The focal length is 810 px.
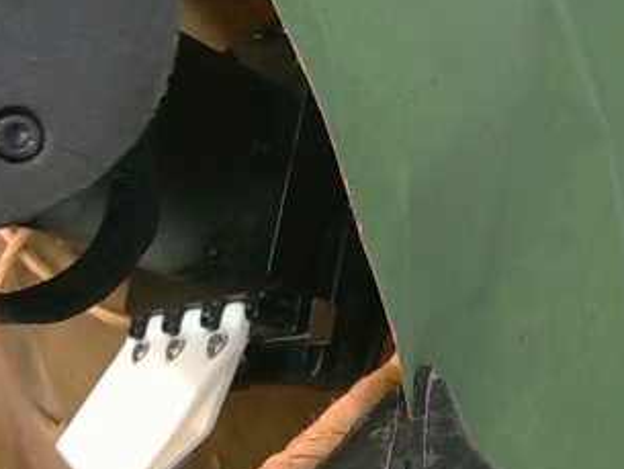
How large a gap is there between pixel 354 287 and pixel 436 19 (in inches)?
2.82

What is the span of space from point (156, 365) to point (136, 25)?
10.9cm

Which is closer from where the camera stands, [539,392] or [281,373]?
[539,392]

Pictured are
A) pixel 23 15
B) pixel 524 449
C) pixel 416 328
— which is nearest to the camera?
pixel 23 15

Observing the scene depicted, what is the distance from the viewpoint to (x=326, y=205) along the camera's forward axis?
7.40 inches

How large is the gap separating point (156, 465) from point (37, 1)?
0.361ft

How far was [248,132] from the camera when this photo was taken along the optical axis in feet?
0.614

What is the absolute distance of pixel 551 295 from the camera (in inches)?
6.15

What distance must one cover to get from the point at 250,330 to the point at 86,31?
96 millimetres

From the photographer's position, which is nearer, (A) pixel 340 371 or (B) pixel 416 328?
(B) pixel 416 328

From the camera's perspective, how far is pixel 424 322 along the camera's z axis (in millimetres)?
129

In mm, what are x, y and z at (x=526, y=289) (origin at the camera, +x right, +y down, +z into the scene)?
(42, 11, 152)

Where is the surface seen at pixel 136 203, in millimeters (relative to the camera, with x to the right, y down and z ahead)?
(-34, -6, 169)

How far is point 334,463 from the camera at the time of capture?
101 millimetres

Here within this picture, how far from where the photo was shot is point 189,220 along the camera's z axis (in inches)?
7.27

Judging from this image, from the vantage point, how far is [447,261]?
0.136 metres

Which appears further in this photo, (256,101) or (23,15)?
(256,101)

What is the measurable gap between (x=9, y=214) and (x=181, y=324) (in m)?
0.100

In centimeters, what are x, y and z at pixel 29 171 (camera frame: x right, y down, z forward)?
(-3.2, -0.7, 10.1)

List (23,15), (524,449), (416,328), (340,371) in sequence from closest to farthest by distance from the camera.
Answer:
(23,15) → (416,328) → (524,449) → (340,371)

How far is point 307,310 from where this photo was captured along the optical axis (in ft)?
0.586

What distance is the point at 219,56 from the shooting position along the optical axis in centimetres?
18.9

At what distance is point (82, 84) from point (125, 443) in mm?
107
